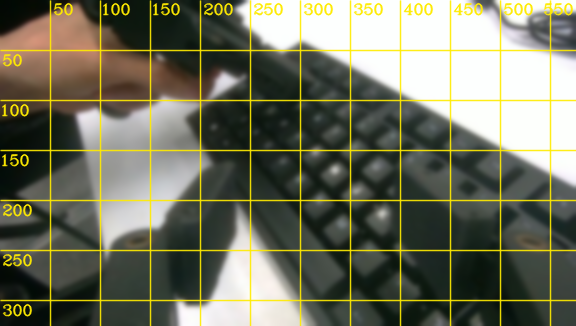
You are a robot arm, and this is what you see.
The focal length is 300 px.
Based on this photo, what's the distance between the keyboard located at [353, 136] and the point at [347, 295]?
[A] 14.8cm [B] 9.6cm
[B]
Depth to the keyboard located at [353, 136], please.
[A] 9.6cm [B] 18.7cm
[B]
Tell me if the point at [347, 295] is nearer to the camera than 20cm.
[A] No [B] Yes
[B]
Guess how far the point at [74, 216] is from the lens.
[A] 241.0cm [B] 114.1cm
[B]
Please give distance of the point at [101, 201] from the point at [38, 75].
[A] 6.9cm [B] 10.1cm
[B]
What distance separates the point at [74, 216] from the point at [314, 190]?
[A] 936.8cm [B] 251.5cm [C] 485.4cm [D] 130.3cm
[D]
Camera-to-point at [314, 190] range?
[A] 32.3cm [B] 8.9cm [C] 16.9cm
[C]
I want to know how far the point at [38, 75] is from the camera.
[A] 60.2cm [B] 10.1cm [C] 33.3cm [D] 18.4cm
[D]
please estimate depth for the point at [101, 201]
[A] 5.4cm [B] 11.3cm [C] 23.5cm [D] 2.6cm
[C]
